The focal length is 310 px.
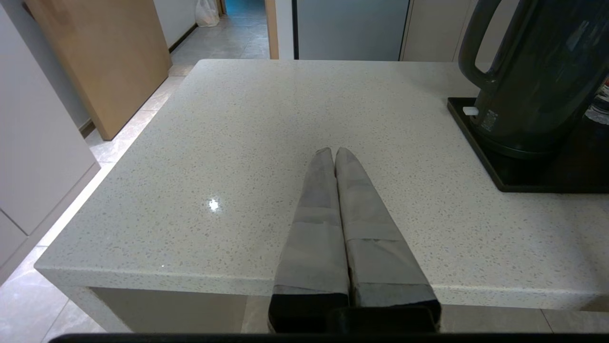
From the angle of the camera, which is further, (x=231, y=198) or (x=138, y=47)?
(x=138, y=47)

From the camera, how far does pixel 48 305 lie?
129.9 centimetres

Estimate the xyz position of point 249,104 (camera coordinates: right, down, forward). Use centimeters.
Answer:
(-11.1, -14.3, 61.3)

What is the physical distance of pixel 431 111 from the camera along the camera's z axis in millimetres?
583

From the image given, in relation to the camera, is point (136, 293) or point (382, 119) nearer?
point (136, 293)

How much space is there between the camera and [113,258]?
1.175 feet

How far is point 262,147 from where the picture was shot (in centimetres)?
50.4

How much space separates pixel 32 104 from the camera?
144.9cm

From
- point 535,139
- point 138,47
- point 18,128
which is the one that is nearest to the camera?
point 535,139

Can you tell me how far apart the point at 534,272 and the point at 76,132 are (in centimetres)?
210.8

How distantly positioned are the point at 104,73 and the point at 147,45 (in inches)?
26.59

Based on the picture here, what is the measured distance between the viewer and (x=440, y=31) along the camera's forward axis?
1.816 meters

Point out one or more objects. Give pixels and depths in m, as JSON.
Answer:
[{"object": "counter", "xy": [266, 143], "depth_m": 0.513}]

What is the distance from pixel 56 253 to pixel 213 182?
202 millimetres

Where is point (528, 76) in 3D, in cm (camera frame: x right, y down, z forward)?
(29.8, -13.2, 40.7)

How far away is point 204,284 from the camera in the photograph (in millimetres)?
343

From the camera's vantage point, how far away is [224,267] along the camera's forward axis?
1.125 ft

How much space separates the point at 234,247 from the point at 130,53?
2575 mm
